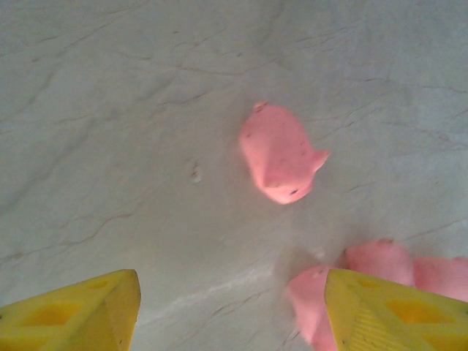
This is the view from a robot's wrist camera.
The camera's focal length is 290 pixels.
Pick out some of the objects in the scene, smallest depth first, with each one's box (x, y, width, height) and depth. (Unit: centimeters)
- pink pig toy: [240, 102, 90, 102], 12.5 cm
- pink pig toy: [287, 265, 49, 86], 13.7 cm
- pink pig toy: [345, 238, 69, 48], 13.8 cm
- pink pig toy: [414, 257, 54, 45], 14.8 cm

